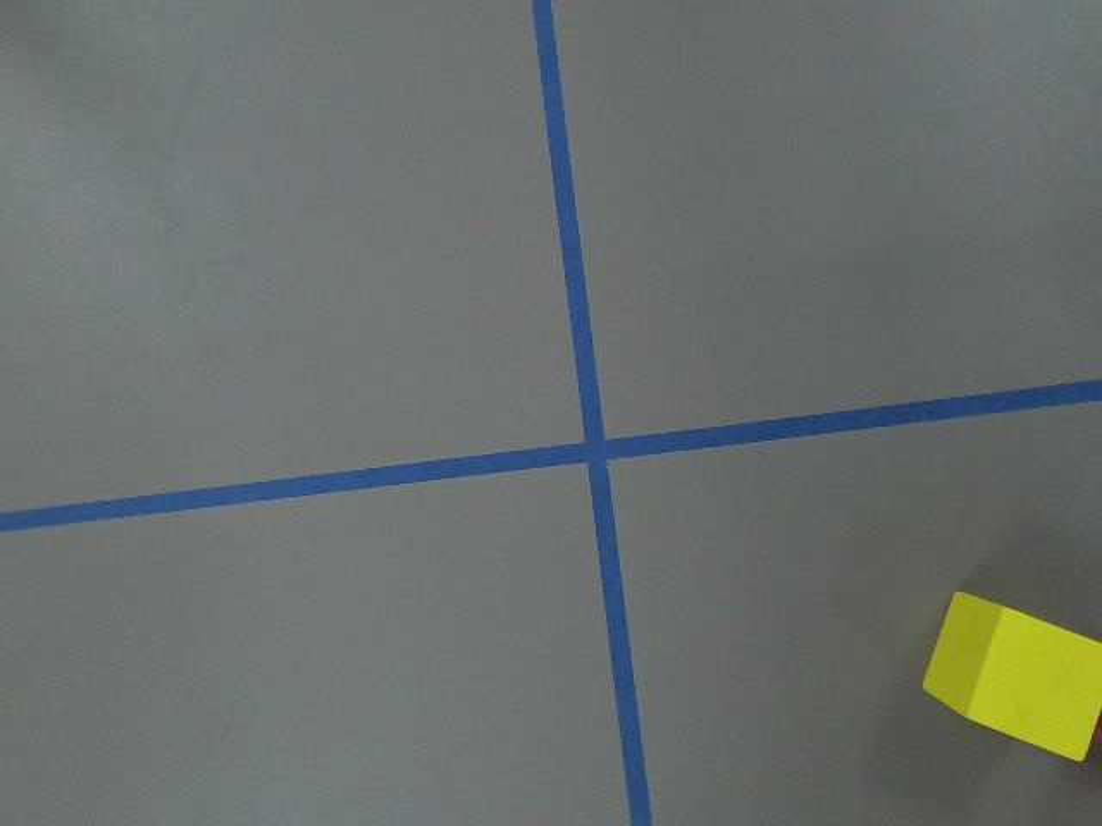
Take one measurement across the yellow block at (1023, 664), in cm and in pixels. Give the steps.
Actual span: about 4.9 cm
Endpoints: (998, 730), (1041, 620)
Apparent span = sqrt((1041 - 998)^2 + (730 - 620)^2) = 118 px
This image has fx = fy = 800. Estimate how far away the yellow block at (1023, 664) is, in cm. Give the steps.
Distance = focal length * actual span / apparent span = 800 * 4.9 / 118 = 33.2 cm
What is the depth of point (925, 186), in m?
0.396
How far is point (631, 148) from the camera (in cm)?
41.0
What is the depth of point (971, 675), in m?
0.337
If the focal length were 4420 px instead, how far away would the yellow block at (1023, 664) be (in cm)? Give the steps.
Distance = focal length * actual span / apparent span = 4420 * 4.9 / 118 = 183.5 cm
